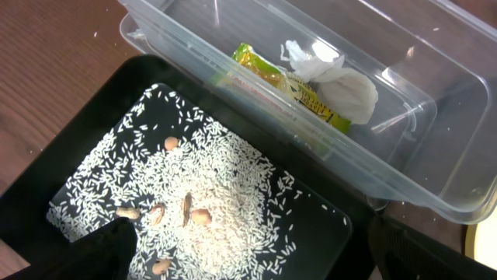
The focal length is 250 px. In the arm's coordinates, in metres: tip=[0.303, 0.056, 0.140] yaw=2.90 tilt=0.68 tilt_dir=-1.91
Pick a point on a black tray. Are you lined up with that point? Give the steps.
Black tray: at (28, 233)
Spot straight below the gripper: (237, 211)
Error right in the image ≈ -0.180 m
Error up in the image ≈ -0.020 m
Image right, in the arm's axes = (cos(yaw), sin(yaw)) = (cos(2.90), sin(2.90)) = (-0.971, 0.239)
Image up, in the arm's axes = (-sin(yaw), cos(yaw)) = (-0.239, -0.971)
Move = error right × image right + error up × image up = -0.180 × (-0.971, 0.239) + (-0.020) × (-0.239, -0.971) = (0.180, -0.024) m
Target = tip + move = (0.303, 0.056) + (0.180, -0.024) = (0.483, 0.032) m
Distance to move = √(0.180² + (-0.024)²) = 0.182 m
Lined up (within 0.02 m)? 0.182 ≥ 0.02, so no
